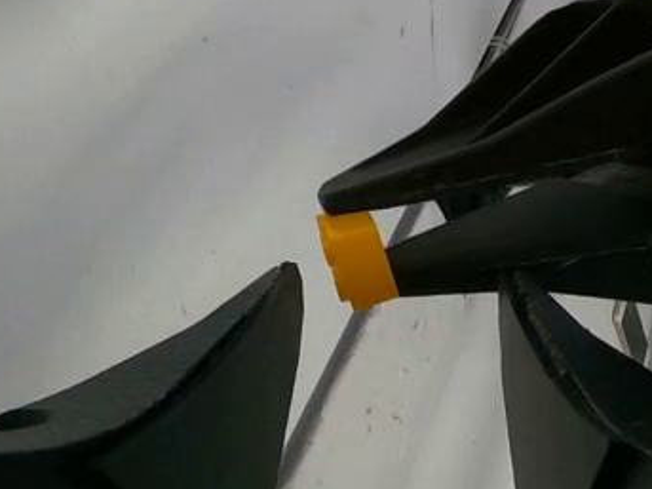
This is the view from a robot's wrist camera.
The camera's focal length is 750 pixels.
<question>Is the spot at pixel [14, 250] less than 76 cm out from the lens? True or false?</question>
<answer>True</answer>
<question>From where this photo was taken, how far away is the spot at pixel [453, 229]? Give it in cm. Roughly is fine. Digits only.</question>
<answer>15</answer>
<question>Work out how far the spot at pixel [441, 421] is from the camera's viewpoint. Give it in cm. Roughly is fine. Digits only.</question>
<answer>59</answer>
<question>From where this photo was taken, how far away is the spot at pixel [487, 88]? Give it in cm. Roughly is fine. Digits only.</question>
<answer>17</answer>
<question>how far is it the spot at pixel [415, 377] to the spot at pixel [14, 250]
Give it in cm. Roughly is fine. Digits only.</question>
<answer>31</answer>
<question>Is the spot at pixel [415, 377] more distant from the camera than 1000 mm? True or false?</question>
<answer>False</answer>
